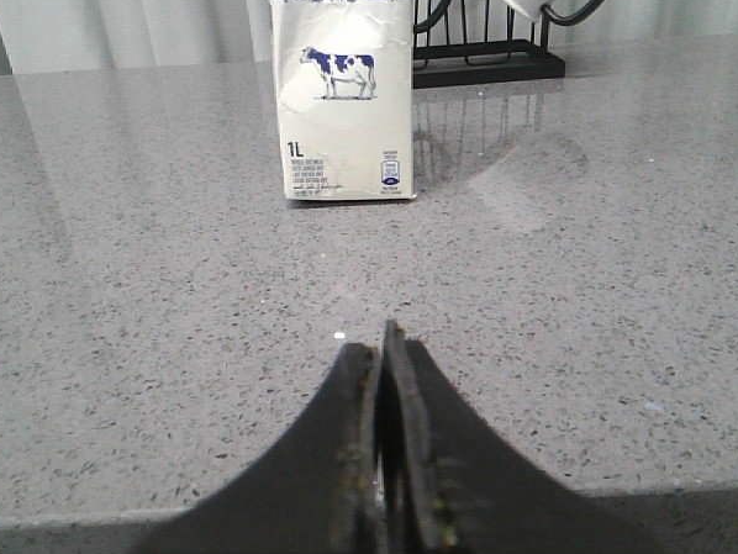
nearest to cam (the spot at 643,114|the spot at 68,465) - the spot at 68,465
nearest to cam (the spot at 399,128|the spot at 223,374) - the spot at 223,374
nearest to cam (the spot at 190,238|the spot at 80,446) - the spot at 80,446
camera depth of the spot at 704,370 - 21.2 centimeters
